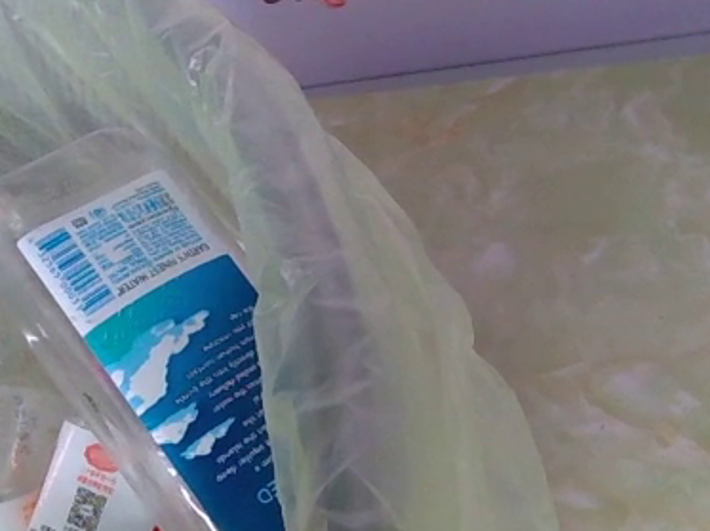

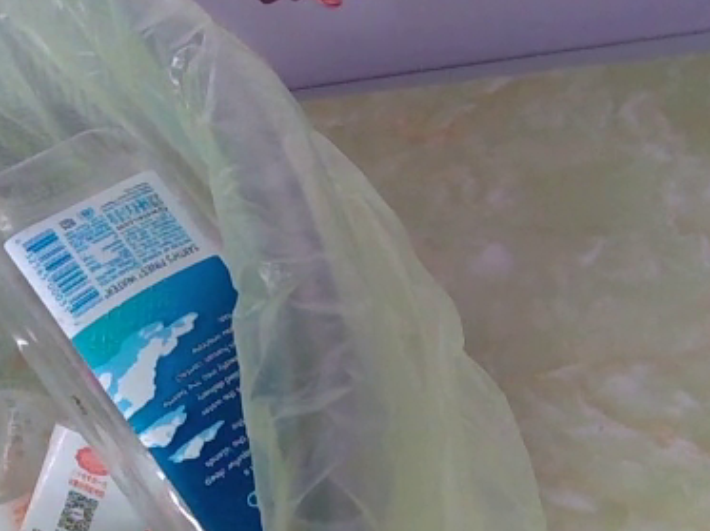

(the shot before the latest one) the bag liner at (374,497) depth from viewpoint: 3 inches.
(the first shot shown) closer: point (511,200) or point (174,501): Point (174,501).
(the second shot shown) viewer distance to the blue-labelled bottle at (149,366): 6 inches.
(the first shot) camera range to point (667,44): 17 inches.
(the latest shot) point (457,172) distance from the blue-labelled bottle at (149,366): 12 inches.
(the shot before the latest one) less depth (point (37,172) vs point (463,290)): Point (37,172).
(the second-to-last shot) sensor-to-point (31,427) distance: 9 inches.
